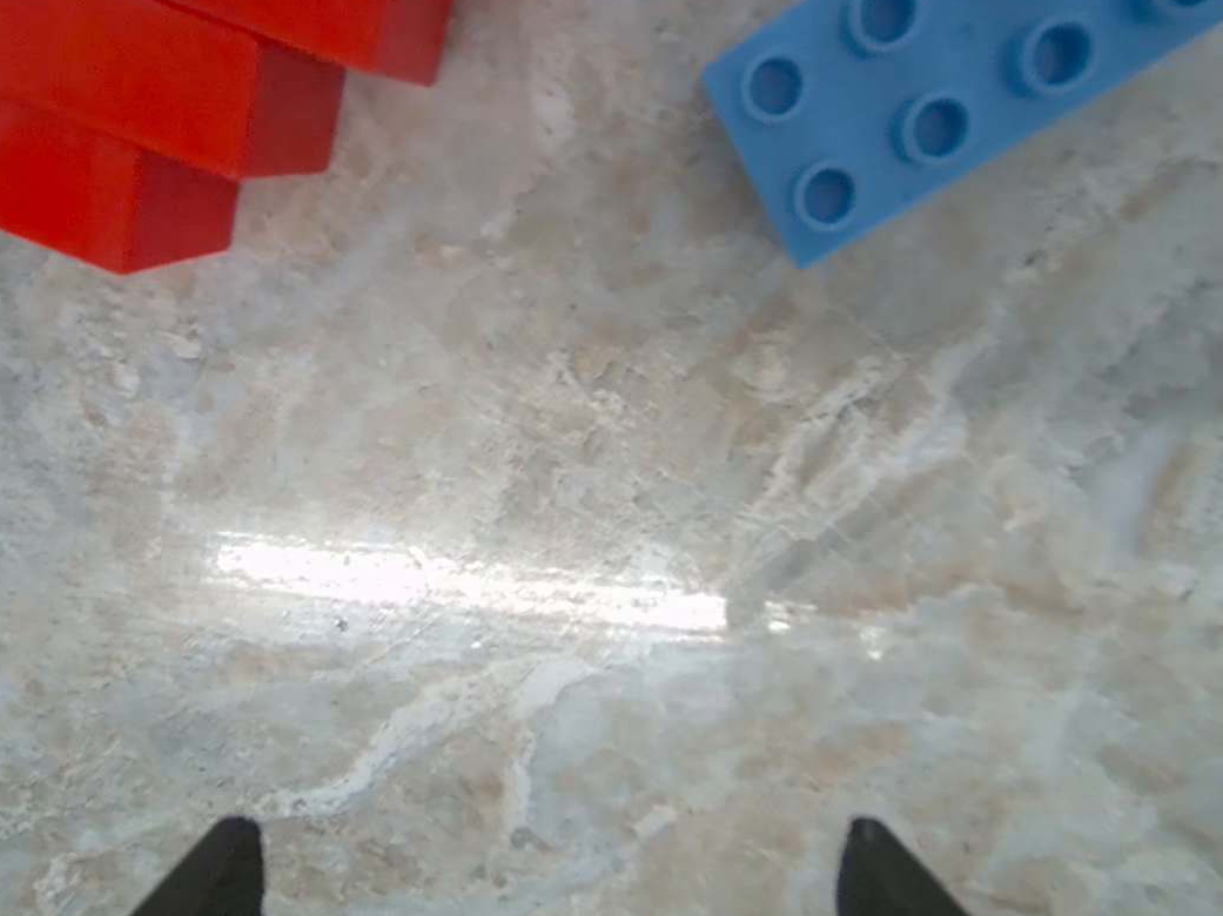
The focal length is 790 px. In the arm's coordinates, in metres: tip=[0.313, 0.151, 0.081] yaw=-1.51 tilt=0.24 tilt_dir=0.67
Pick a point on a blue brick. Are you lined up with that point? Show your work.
Blue brick: at (973, 12)
Where the gripper would land: (620, 583)
Offset right in the picture ≈ 0.048 m
Offset up in the picture ≈ 0.094 m
Picture right, in the arm's axes = (cos(yaw), sin(yaw)) = (cos(-1.51), sin(-1.51)) = (0.061, -0.998)
Picture up, in the arm's axes = (-sin(yaw), cos(yaw)) = (0.998, 0.061)
Move = offset right × picture right + offset up × picture up = 0.048 × (0.061, -0.998) + 0.094 × (0.998, 0.061) = (0.097, -0.042) m
New position = tip + move = (0.313, 0.151) + (0.097, -0.042) = (0.410, 0.109) m
Distance to move = √(0.097² + (-0.042)²) = 0.106 m
Lined up (within 0.02 m)? 0.106 ≥ 0.02, so no
